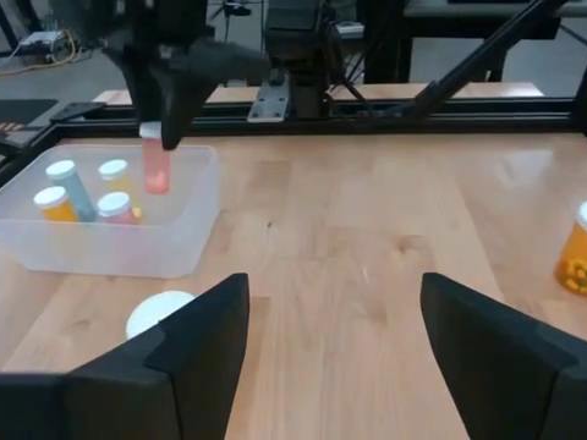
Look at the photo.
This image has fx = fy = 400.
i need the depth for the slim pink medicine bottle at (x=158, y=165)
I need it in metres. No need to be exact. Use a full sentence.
The z-distance from the camera to the slim pink medicine bottle at (x=158, y=165) is 0.35 metres.
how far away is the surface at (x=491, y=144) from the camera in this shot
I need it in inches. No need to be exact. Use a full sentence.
The estimated depth of the surface at (x=491, y=144) from the camera is 19 inches.
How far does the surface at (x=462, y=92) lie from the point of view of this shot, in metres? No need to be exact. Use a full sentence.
The z-distance from the camera to the surface at (x=462, y=92) is 0.60 metres.
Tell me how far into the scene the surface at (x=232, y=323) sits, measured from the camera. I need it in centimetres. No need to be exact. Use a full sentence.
The distance between the lens and the surface at (x=232, y=323) is 9 centimetres.
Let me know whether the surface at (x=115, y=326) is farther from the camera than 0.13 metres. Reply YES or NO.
YES
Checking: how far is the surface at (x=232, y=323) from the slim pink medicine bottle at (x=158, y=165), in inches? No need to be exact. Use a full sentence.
The segment joining the surface at (x=232, y=323) and the slim pink medicine bottle at (x=158, y=165) has a length of 11 inches.
